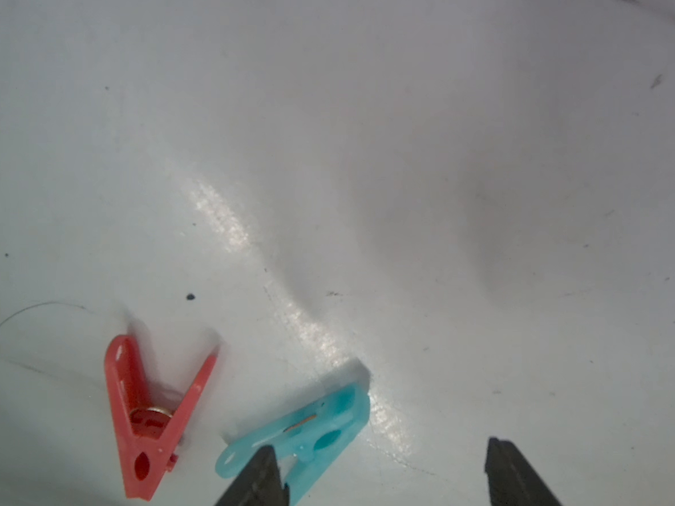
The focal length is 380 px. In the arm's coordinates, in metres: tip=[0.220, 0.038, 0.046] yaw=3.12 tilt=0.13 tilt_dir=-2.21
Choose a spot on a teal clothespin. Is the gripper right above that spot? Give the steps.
Teal clothespin: pixel (313, 433)
Going straight down, the gripper lands at: (361, 356)
Error right in the image ≈ -0.017 m
Error up in the image ≈ -0.026 m
Image right, in the arm's axes = (cos(yaw), sin(yaw)) = (cos(3.12), sin(3.12)) = (-1.000, 0.022)
Image up, in the arm's axes = (-sin(yaw), cos(yaw)) = (-0.022, -1.000)
Move = error right * image right + error up * image up = -0.017 * (-1.000, 0.022) + (-0.026) * (-0.022, -1.000) = (0.018, 0.026) m
Target = tip + move = (0.220, 0.038) + (0.018, 0.026) = (0.238, 0.064) m
Length of the move = sqrt(0.018^2 + 0.026^2) = 0.032 m
Lined up (within 0.02 m)? 0.032 >= 0.02, so no
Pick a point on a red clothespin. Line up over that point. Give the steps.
Red clothespin: pixel (149, 428)
Going straight down, the gripper lands at: (361, 356)
Error right in the image ≈ -0.071 m
Error up in the image ≈ -0.018 m
Image right, in the arm's axes = (cos(yaw), sin(yaw)) = (cos(3.12), sin(3.12)) = (-1.000, 0.022)
Image up, in the arm's axes = (-sin(yaw), cos(yaw)) = (-0.022, -1.000)
Move = error right * image right + error up * image up = -0.071 * (-1.000, 0.022) + (-0.018) * (-0.022, -1.000) = (0.071, 0.016) m
Target = tip + move = (0.220, 0.038) + (0.071, 0.016) = (0.291, 0.054) m
Length of the move = sqrt(0.071^2 + 0.016^2) = 0.073 m
Lined up before moving (within 0.02 m)? 0.073 >= 0.02, so no
